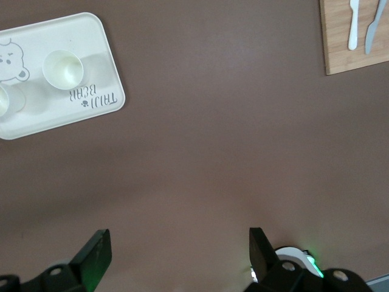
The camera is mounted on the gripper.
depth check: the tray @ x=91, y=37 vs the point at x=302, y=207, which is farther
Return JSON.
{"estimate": "point at x=302, y=207"}
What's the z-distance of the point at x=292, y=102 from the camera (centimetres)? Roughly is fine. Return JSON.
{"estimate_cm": 63}
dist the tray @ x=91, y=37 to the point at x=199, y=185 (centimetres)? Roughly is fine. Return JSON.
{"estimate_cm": 44}
